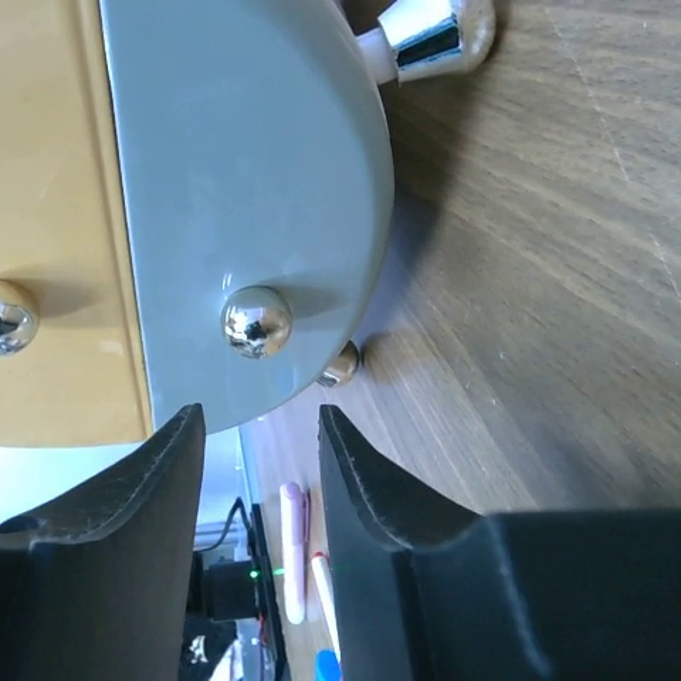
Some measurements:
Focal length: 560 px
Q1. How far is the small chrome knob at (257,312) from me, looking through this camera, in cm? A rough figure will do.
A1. ~17 centimeters

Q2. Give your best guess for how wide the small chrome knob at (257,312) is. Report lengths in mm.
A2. ~21 millimeters

